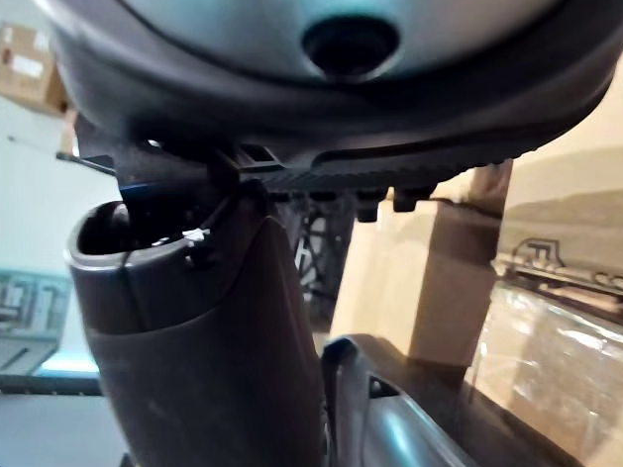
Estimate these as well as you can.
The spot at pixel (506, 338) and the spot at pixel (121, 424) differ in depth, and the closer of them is the spot at pixel (121, 424).
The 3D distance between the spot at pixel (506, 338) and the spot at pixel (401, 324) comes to eight centimetres.
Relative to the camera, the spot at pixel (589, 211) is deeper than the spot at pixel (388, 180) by four centimetres.
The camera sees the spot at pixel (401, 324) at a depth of twenty-two centimetres.
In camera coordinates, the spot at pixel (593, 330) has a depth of twelve centimetres.
